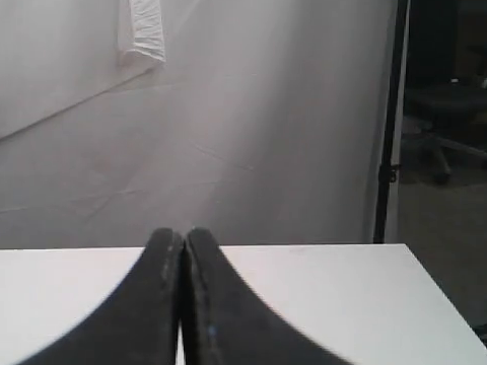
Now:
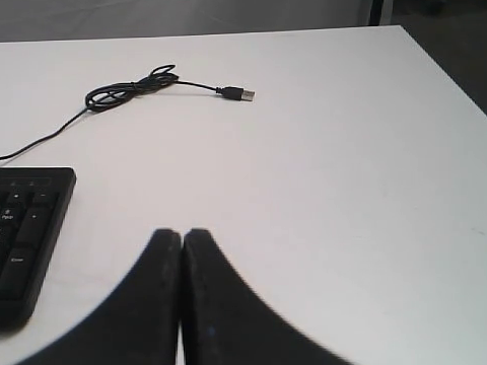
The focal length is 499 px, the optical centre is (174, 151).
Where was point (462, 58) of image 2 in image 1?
[474, 232]
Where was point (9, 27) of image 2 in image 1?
[35, 211]
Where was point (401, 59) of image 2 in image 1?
[408, 288]
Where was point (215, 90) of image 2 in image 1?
hidden
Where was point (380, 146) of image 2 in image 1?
out of view
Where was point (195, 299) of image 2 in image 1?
on the gripper
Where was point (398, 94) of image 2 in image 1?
[408, 334]
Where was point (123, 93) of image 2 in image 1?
hidden
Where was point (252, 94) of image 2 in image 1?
hidden
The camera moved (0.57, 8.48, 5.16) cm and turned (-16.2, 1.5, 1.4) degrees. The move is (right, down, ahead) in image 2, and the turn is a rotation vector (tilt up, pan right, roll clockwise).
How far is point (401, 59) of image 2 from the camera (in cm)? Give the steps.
Match in image 1: (408, 288)
Lens distortion: small
Corrected for the turn = (408, 288) rotated by (16.2, -1.5, -1.4) degrees = (386, 138)
Shift in y = 138 − 59 = 79 px
Pixels from centre = 138 − 151 = -13 px
Depth = (focal length × move down − pixels from centre × move ahead) ÷ shift = (499 × 8.48 − (-13) × 5.16) ÷ 79 = (4231.52 − (-67.08)) ÷ 79 = 4298.6 ÷ 79 = 54.4 cm
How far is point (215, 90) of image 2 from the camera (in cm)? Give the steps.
Match in image 1: hidden, so can't triangulate
Estimated depth ≈ 51.0 cm
